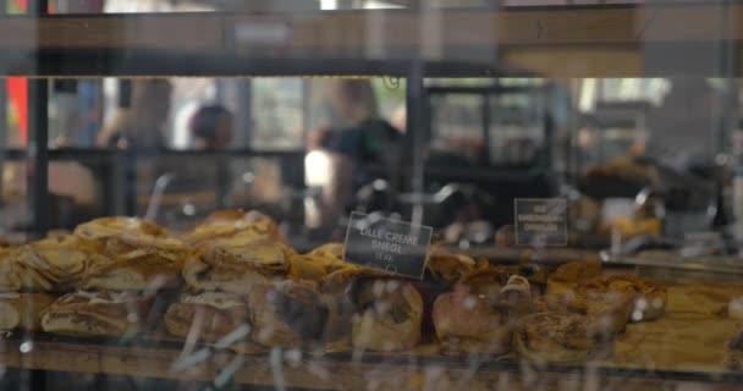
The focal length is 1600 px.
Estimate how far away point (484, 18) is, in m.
1.61
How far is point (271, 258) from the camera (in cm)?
173.2
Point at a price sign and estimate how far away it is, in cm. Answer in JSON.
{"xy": [387, 244], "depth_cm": 169.6}
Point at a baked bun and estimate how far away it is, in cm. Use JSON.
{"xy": [97, 314], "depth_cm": 168.8}
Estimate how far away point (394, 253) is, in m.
1.70
